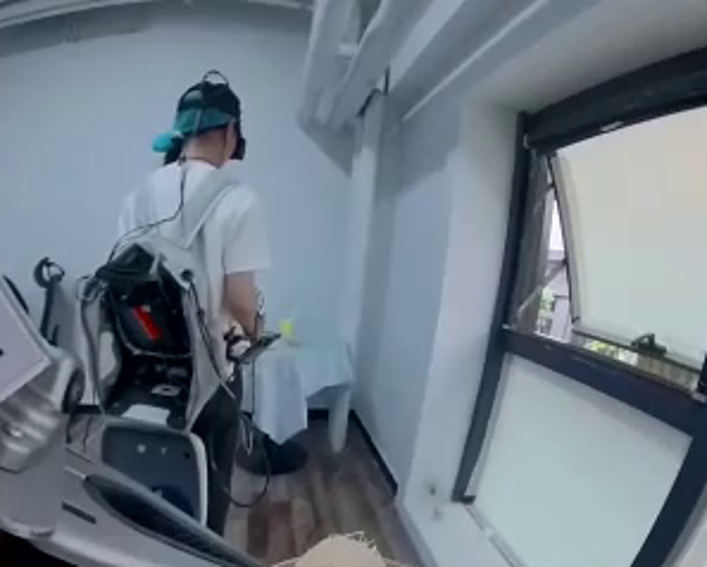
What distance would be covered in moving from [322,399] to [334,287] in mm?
711

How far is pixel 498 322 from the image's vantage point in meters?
1.408

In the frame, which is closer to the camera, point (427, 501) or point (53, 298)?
point (427, 501)

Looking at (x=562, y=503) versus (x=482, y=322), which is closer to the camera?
(x=562, y=503)

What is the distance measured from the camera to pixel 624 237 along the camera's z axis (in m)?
1.133

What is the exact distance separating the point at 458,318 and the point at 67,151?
2.454 metres

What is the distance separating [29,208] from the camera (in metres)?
1.885

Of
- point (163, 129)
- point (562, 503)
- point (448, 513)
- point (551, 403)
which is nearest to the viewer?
point (562, 503)

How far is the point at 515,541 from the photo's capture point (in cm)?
108.2

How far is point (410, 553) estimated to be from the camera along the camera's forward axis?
1140 millimetres

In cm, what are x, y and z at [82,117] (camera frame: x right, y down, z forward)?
(-163.4, -115.2, 195.6)

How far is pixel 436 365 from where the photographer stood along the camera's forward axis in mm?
1383

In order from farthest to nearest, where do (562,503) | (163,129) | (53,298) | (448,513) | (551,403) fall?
(163,129) > (53,298) > (448,513) > (551,403) > (562,503)

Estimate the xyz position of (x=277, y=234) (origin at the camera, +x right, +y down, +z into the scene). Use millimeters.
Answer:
(-454, -305, 2214)

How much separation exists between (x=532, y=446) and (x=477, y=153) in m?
1.105

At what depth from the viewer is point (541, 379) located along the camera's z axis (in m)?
1.199

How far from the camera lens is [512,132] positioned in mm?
1408

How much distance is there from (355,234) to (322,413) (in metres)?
1.176

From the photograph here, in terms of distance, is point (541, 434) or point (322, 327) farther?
point (322, 327)

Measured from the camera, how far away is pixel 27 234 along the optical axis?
6.184 ft

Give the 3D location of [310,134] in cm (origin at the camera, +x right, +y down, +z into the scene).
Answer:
(-24.9, -92.1, 225.4)

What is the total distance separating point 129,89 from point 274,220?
125.8 centimetres

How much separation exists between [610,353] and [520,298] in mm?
400
